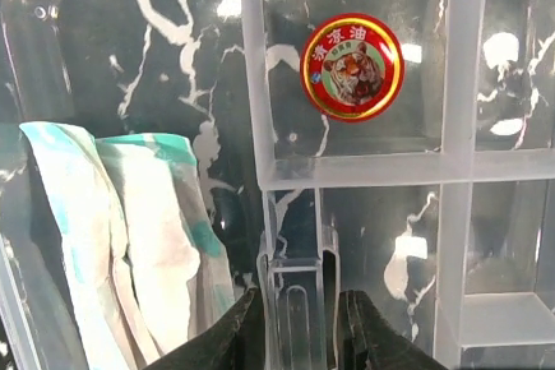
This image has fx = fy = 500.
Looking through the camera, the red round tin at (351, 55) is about 0.138 m away.
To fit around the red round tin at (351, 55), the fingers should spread 0.028 m.
